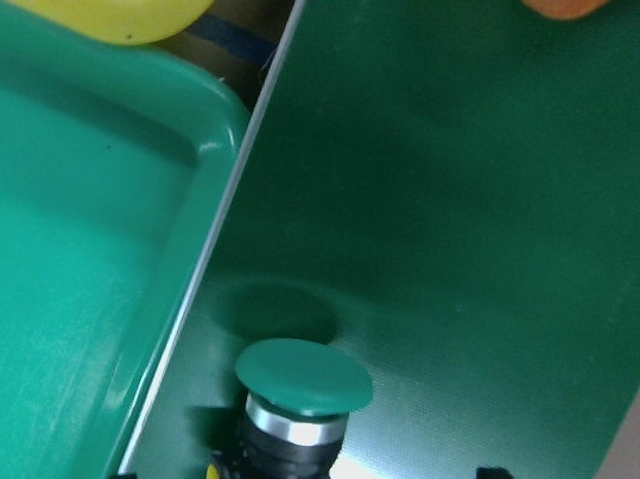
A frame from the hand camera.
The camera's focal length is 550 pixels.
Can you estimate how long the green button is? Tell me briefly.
Measured end to end, the green button is approximately 1.6 in.

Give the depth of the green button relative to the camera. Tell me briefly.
From the lens, the green button is about 6.1 in away.

